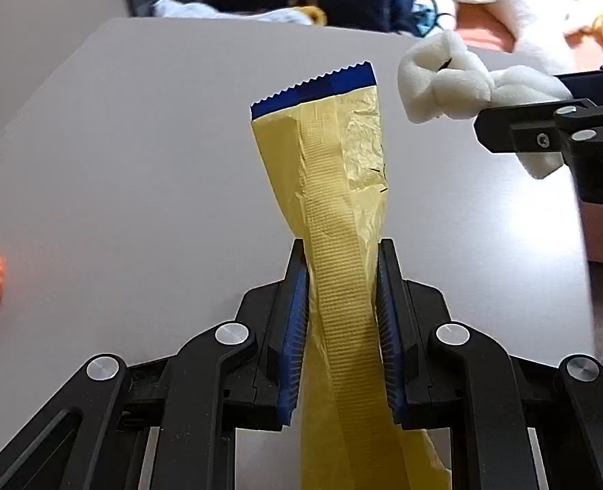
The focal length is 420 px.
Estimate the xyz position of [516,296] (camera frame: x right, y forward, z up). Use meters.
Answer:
(0.118, 0.213, -0.033)

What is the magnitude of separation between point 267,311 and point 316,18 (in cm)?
47.9

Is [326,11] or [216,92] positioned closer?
[216,92]

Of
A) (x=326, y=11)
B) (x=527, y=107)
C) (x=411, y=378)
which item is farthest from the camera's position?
(x=326, y=11)

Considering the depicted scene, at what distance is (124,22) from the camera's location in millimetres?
406

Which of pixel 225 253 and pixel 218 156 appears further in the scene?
pixel 218 156

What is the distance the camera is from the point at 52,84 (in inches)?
13.81

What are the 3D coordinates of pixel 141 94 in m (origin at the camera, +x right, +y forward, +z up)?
(-0.140, 0.327, 0.122)

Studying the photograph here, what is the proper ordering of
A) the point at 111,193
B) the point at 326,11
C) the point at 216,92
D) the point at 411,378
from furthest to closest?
the point at 326,11 → the point at 216,92 → the point at 111,193 → the point at 411,378

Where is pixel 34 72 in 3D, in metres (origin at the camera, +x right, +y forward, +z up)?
(-0.278, 0.339, 0.156)

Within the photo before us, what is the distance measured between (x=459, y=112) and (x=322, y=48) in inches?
9.30

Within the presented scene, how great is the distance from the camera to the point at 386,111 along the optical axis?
0.30m

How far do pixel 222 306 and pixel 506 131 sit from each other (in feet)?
0.54

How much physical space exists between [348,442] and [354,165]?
2.99 inches

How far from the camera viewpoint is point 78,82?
348 mm

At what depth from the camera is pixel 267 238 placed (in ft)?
0.81

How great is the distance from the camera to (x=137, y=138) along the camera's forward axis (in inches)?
11.72

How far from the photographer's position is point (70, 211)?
0.867ft

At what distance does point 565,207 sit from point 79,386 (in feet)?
0.92

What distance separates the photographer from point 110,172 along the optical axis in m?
0.28

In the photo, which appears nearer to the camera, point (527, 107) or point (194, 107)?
point (527, 107)

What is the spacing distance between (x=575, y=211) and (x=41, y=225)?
1.201ft

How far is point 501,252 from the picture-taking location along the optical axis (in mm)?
229
